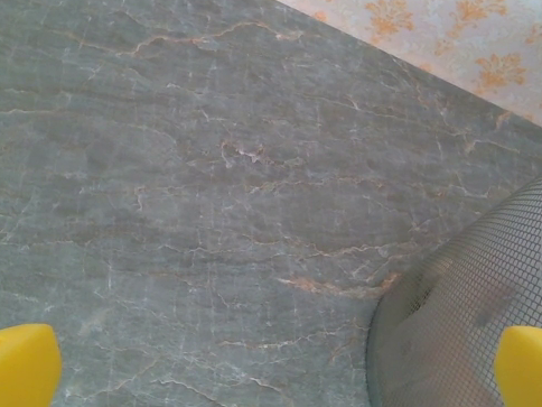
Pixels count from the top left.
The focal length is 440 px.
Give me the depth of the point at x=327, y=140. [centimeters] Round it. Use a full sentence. The point at x=327, y=140 is at a depth of 44 cm.
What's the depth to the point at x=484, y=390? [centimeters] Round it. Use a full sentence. From the viewpoint of this photo, the point at x=484, y=390 is 23 cm away.
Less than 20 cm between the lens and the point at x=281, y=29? no
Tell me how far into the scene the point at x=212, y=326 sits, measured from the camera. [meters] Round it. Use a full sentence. The camera is separated from the point at x=212, y=326 by 0.34 m.
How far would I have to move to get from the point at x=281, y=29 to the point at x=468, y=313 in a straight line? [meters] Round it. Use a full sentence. The actual distance between the point at x=281, y=29 and the point at x=468, y=313 is close to 0.37 m.
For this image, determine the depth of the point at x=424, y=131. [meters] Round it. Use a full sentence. The point at x=424, y=131 has a depth from the camera of 0.48 m.
